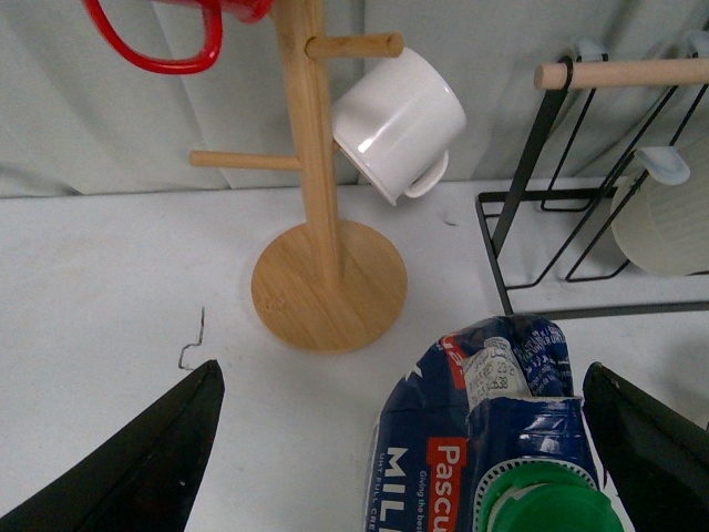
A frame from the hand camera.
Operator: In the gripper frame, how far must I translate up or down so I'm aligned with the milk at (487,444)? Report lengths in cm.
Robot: down: 2.0cm
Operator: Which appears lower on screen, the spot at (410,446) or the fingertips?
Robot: the spot at (410,446)
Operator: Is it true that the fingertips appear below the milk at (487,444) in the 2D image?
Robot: no
